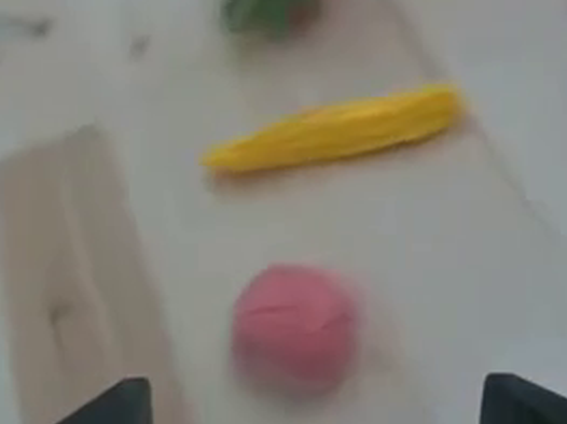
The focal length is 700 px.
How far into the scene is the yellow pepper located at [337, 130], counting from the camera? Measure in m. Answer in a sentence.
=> The yellow pepper located at [337, 130] appears at a camera distance of 0.184 metres.
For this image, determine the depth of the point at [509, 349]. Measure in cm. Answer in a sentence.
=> The estimated depth of the point at [509, 349] from the camera is 15.5 centimetres.
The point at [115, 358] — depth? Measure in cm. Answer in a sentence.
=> The point at [115, 358] lies at roughly 16.6 centimetres from the camera.
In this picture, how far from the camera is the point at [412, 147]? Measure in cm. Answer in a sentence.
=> Along the camera's viewing axis, the point at [412, 147] is 18.9 centimetres out.
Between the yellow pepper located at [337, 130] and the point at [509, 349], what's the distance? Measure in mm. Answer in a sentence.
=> As the crow flies, the yellow pepper located at [337, 130] to the point at [509, 349] is 69 millimetres.
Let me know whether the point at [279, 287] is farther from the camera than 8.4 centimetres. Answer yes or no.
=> yes
